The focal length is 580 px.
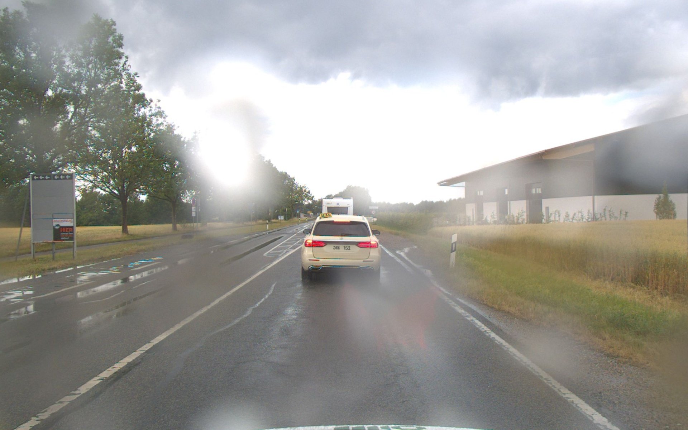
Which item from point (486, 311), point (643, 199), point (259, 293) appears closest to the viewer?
point (486, 311)

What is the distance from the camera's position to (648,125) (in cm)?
5431

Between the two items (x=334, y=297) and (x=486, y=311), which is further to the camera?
(x=334, y=297)

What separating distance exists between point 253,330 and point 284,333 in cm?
45

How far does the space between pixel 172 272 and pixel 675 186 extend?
5240 cm

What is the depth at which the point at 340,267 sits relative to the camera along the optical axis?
1228 centimetres

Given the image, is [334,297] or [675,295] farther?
[675,295]

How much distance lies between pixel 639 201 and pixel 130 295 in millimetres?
53246

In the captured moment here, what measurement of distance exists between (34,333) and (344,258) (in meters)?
6.23

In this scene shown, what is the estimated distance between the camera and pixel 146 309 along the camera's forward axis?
950 cm

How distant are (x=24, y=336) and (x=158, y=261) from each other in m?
13.7

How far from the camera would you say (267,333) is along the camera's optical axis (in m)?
7.29

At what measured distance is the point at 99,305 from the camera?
33.9 ft

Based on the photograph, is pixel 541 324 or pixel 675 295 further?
pixel 675 295

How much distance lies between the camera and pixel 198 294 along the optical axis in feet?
37.1

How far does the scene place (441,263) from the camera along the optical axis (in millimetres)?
15519

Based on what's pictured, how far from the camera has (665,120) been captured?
178 ft

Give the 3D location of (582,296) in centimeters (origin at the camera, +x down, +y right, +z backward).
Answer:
(138, 399, -991)

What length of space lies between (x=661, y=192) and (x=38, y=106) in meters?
51.7

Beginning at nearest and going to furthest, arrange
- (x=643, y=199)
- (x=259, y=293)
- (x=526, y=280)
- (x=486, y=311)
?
(x=486, y=311)
(x=259, y=293)
(x=526, y=280)
(x=643, y=199)

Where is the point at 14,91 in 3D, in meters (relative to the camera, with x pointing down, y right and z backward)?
(-5.72, -16.73, -28.83)

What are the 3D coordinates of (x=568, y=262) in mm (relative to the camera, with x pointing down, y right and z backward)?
(1537, 6869, -18158)

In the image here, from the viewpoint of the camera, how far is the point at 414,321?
8.16m
